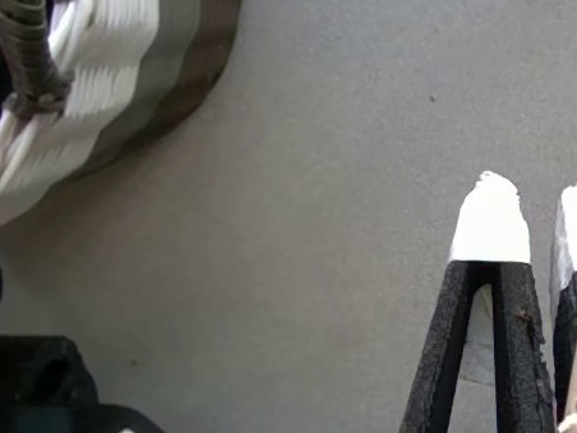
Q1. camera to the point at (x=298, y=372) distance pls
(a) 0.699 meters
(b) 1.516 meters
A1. (a) 0.699 meters

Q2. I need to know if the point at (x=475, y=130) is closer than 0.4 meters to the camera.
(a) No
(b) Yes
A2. (a) No

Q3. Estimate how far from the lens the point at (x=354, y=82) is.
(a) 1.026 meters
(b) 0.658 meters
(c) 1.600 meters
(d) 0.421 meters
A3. (b) 0.658 meters

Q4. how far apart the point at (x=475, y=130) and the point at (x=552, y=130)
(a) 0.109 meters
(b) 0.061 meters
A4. (b) 0.061 meters

